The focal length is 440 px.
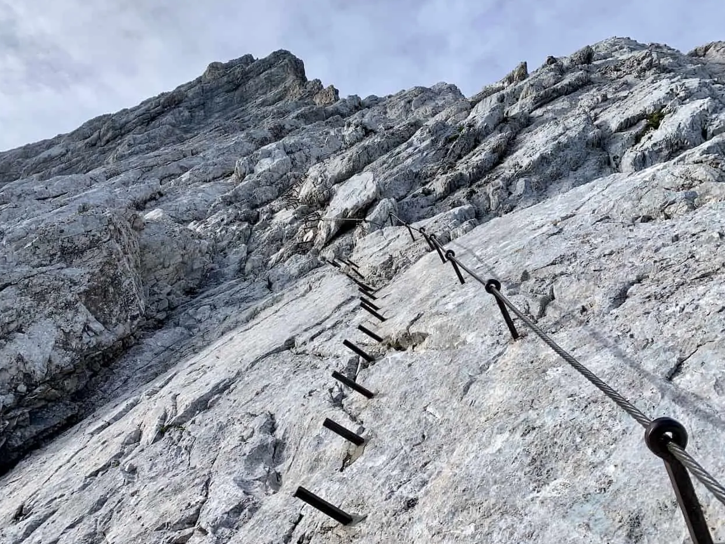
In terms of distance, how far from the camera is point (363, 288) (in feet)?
58.5

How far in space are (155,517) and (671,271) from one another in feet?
39.4

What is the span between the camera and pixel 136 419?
50.9 ft

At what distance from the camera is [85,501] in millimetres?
11996

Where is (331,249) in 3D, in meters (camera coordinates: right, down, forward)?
(-1.86, -1.37, 26.50)

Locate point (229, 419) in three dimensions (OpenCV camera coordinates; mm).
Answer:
(-3842, 4263, 12688)

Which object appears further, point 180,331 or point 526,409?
point 180,331

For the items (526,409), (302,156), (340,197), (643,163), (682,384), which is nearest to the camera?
(682,384)

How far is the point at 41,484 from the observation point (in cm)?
1456

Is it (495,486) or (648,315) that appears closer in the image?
(495,486)

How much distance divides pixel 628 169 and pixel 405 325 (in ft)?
47.7

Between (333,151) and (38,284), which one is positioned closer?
(38,284)

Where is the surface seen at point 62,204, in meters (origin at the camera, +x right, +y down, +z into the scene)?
(-25.43, -5.74, 37.39)

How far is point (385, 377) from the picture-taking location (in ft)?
34.4

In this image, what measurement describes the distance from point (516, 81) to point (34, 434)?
4366 centimetres

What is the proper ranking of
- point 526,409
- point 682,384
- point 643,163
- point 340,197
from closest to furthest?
point 682,384 → point 526,409 → point 643,163 → point 340,197

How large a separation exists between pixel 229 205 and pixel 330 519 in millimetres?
35989

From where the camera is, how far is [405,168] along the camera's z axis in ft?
96.1

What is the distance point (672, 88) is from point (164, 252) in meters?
31.4

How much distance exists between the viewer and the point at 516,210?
63.7ft

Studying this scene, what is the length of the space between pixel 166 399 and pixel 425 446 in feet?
37.2

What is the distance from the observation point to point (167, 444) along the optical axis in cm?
1300

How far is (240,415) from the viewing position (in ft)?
41.5
